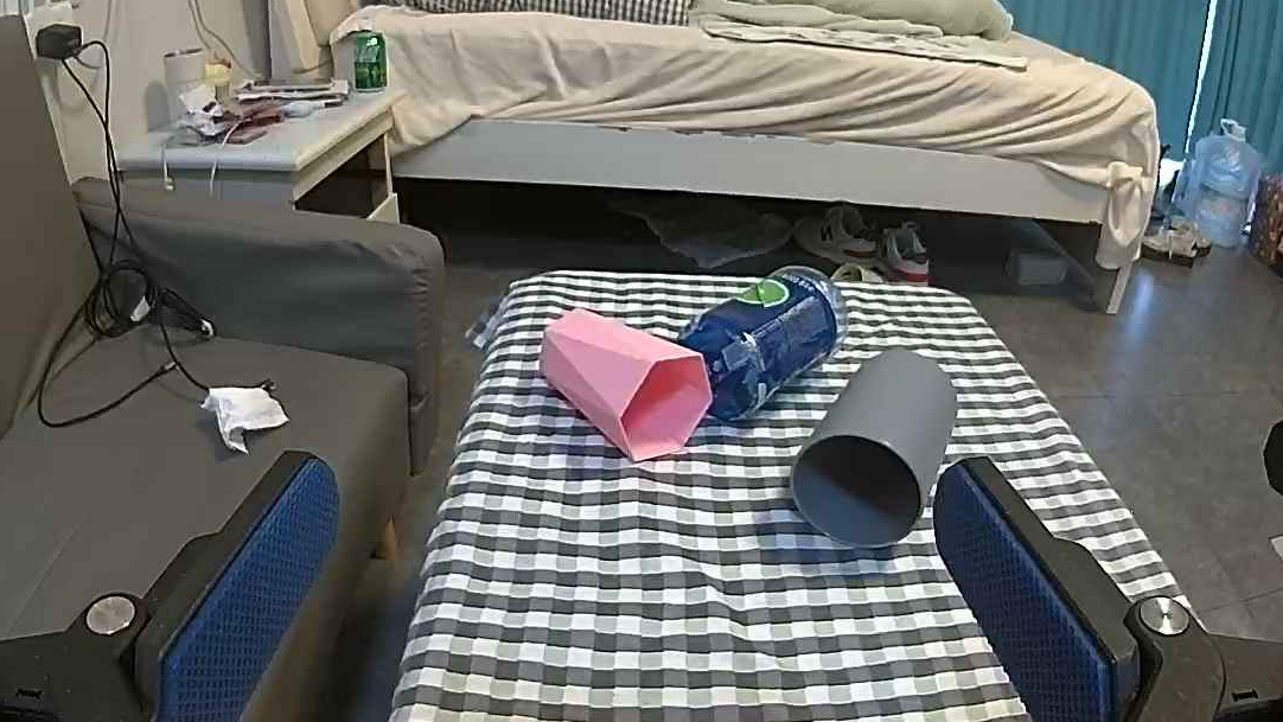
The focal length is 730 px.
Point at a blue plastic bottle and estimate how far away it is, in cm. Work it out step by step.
Pixel: (766, 343)
Edges: (735, 297), (791, 383)
Span in pixels = sqrt((791 - 735)^2 + (383 - 297)^2) = 103 px
Actual span ≈ 6.4 cm
Depth = focal length * actual span / span in pixels = 730 * 6.4 / 103 = 45.4 cm
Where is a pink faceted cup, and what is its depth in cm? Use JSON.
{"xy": [627, 383], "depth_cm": 38.8}
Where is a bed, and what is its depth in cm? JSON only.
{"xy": [721, 82], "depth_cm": 150.6}
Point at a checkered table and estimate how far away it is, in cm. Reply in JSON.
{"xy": [684, 688], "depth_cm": 26.8}
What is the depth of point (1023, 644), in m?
0.076
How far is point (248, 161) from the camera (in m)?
1.009
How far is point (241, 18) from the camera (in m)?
1.386
